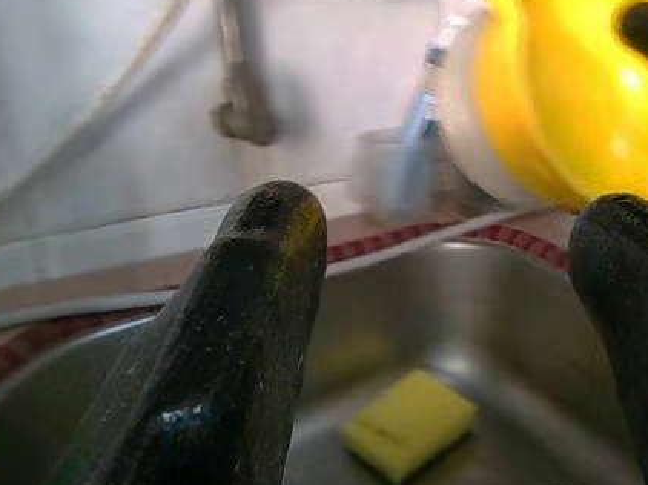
Q: Could you work out the distance between the yellow sponge at pixel (410, 424) and the bowl at pixel (585, 66) in cm?
A: Approximately 35.1 cm
Q: Not the length, the width: how wide is the yellow sponge at pixel (410, 424) in cm?
A: Approximately 9.7 cm
Q: Would you say the bowl at pixel (585, 66) or the yellow sponge at pixel (410, 424) is farther from the camera?
A: The yellow sponge
